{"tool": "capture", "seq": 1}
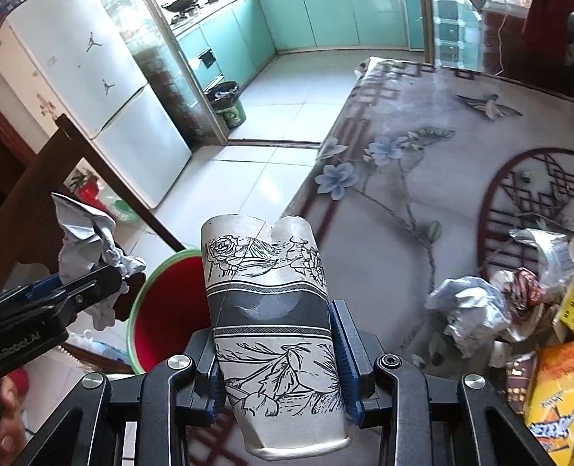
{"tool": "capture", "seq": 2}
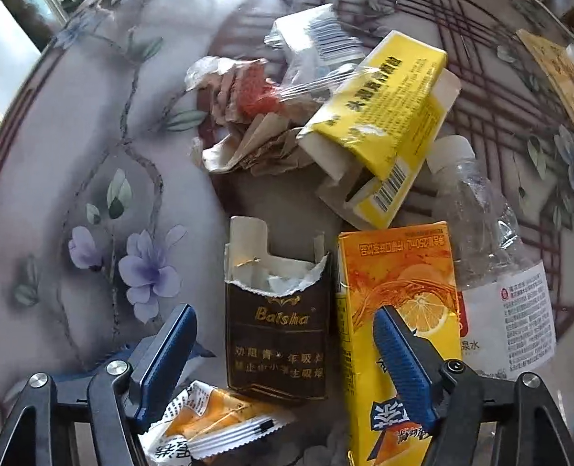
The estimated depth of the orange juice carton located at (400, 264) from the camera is 0.125 m.
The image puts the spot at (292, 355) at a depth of 0.127 m.
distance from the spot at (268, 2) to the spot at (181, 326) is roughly 0.276 m
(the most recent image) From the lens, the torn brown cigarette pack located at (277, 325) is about 0.127 m away.
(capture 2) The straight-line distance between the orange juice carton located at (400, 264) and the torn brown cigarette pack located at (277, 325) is 0.062 m.
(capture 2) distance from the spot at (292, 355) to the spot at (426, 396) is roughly 0.073 m
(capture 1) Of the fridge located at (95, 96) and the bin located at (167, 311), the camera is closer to the bin.
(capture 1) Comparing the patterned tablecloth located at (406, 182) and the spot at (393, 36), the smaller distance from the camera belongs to the patterned tablecloth located at (406, 182).
